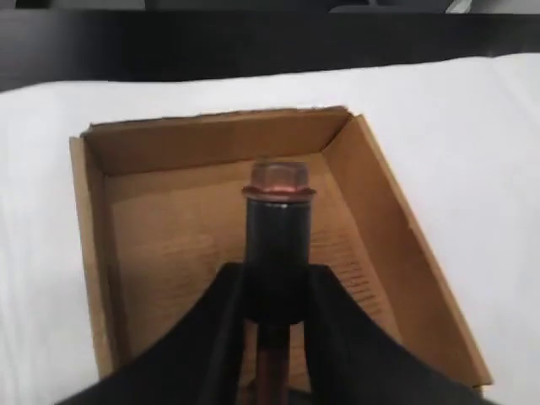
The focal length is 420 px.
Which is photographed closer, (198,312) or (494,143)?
(198,312)

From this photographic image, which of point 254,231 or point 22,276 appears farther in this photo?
point 22,276

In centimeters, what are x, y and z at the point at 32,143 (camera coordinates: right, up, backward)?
(-12.5, 2.2, -22.1)

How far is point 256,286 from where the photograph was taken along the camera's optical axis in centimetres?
11.2

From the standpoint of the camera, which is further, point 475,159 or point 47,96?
point 475,159

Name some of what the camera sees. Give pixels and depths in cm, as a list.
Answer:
- cardboard box (212, 139): 22.5 cm

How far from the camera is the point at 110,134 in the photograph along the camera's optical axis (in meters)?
0.20

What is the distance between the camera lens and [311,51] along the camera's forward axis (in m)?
0.33

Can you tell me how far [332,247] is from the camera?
24.0cm

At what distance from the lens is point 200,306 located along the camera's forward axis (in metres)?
0.09

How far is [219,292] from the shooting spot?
97 millimetres

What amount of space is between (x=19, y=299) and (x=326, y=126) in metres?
0.18

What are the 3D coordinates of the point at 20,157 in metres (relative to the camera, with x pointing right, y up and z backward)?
(-0.128, 0.014, -0.216)

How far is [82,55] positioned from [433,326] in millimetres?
254

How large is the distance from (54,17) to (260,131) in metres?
0.16

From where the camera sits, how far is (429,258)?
20.7cm

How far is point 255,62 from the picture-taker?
302 millimetres

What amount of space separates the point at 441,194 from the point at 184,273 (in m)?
0.18
